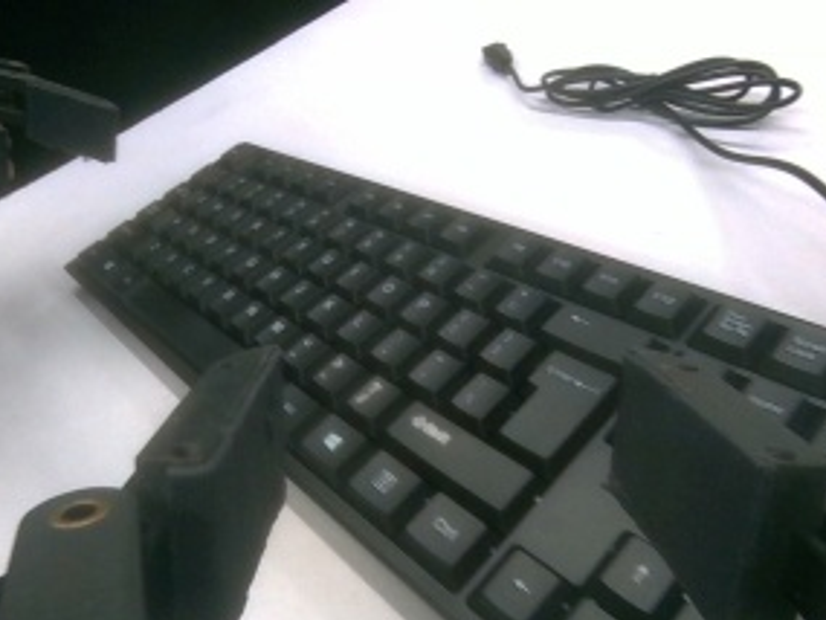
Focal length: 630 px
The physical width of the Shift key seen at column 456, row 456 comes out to 15 millimeters.
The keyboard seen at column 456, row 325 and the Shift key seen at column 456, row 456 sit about 50 millimeters from each other.
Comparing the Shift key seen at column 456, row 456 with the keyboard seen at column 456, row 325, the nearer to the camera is the Shift key.
